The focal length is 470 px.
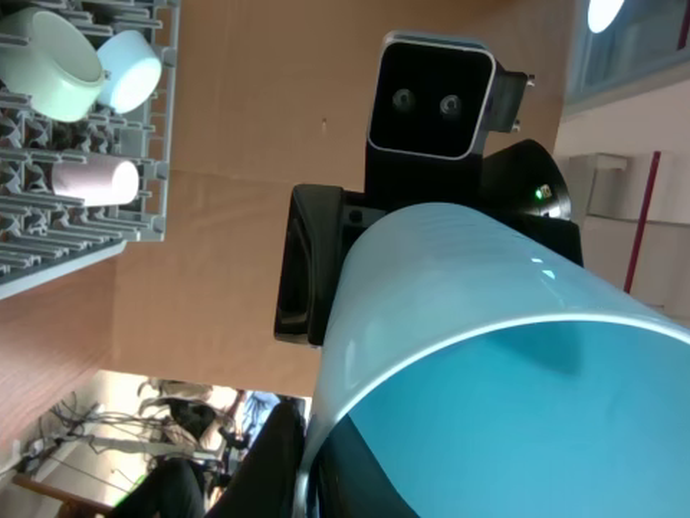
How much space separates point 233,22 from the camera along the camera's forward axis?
2.589 ft

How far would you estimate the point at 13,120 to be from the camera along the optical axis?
0.508 m

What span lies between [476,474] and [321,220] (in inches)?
3.66

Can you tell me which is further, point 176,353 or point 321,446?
point 176,353

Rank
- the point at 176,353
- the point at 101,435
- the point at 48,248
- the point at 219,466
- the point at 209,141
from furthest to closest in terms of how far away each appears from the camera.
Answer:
the point at 101,435
the point at 219,466
the point at 176,353
the point at 209,141
the point at 48,248

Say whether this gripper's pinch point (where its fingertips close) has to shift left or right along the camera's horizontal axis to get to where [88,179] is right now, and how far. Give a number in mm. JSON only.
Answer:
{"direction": "left", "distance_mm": 312}

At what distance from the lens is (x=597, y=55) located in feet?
9.533

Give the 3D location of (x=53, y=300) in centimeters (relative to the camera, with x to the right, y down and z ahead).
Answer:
(-43.7, 6.1, 66.4)

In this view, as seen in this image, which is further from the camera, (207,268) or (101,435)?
(101,435)

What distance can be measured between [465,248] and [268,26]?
817mm

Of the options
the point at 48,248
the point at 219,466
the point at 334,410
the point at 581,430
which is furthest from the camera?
the point at 219,466

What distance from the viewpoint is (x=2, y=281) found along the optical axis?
0.504 meters

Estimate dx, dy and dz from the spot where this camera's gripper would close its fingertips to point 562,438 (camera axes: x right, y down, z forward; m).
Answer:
(0.063, 0.011, 0.026)

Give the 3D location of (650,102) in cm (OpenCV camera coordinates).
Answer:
(109.7, -56.4, 176.5)

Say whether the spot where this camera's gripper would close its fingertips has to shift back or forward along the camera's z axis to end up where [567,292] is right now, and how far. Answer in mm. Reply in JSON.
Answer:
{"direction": "back", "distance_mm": 21}

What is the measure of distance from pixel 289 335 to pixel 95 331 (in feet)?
2.560

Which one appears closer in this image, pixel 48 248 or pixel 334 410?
pixel 334 410

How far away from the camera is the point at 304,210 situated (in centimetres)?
17.3

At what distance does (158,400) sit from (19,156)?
8.512 feet

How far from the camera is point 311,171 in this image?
0.837 metres

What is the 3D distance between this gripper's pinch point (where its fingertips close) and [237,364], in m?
0.846

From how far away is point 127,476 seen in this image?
2472 millimetres

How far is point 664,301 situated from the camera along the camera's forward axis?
300.3cm

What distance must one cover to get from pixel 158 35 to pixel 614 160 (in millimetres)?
3030

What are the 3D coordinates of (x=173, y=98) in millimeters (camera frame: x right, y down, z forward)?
(-293, -273, 771)

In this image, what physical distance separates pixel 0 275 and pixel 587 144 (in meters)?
3.020

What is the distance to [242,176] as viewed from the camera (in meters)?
0.834
